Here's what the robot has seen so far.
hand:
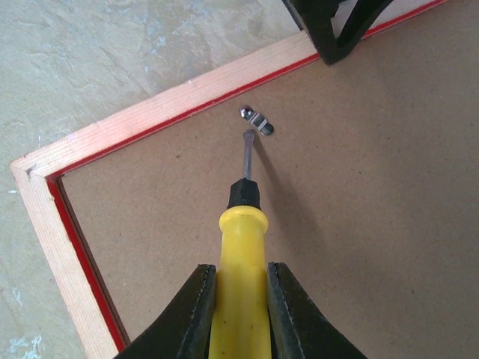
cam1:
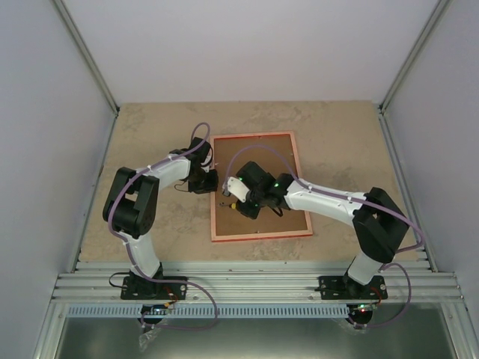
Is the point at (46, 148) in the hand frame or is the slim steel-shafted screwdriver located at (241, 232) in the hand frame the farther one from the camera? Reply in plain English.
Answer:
The point at (46, 148) in the hand frame is further away.
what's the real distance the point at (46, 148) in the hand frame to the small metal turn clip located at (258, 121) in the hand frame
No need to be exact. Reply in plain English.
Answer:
~0.13 m
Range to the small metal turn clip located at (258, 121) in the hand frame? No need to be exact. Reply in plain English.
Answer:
0.17 m.
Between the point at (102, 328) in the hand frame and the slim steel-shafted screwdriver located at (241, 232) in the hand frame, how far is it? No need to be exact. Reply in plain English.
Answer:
Around 0.12 m.
